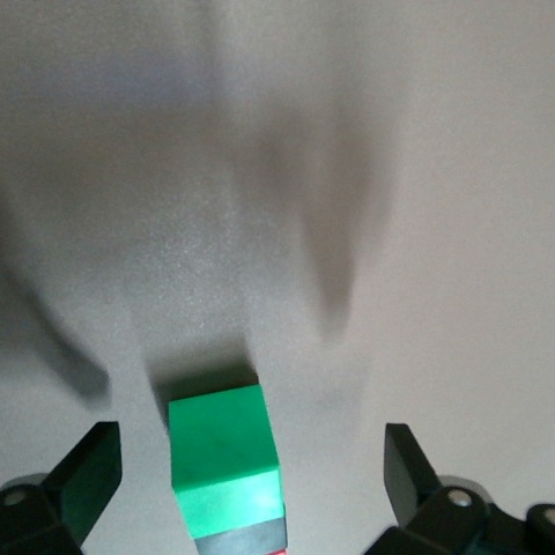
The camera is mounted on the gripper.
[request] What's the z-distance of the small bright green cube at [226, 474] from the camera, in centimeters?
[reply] ~13.5 cm
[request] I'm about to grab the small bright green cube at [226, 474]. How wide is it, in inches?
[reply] ~1.3 in
